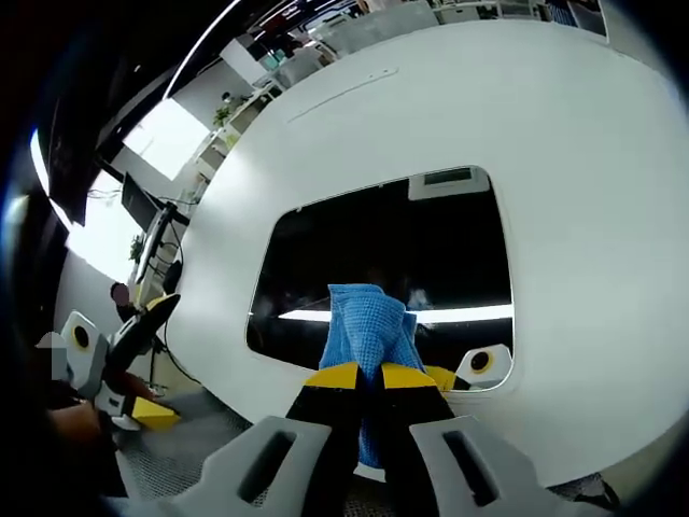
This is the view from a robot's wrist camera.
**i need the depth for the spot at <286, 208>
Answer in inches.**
About 10.4 in

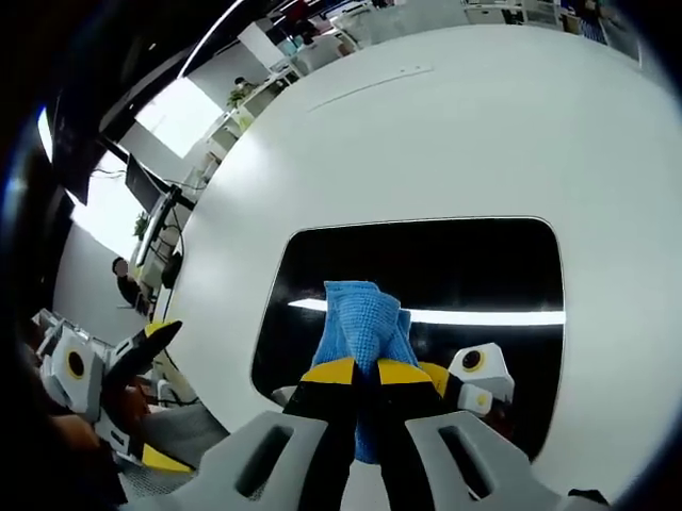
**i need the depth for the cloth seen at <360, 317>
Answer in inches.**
About 4.2 in

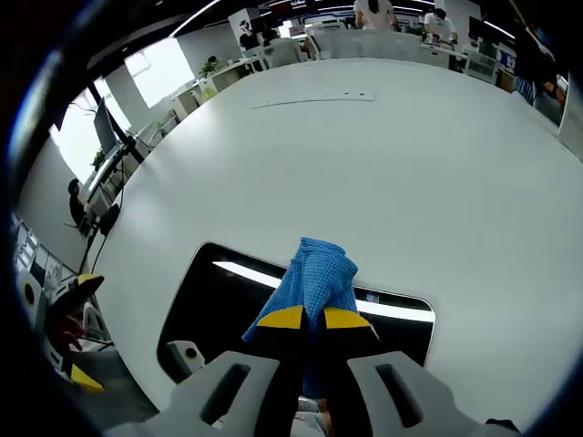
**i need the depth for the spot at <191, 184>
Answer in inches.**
About 10.7 in

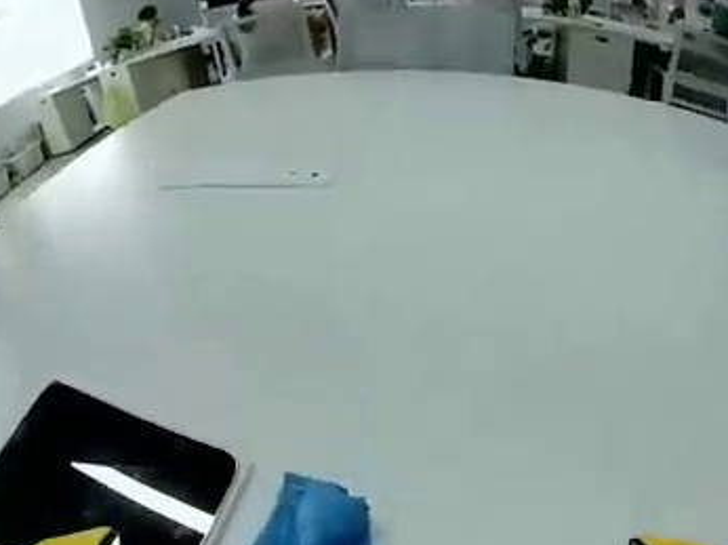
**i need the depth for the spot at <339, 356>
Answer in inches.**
About 12.4 in

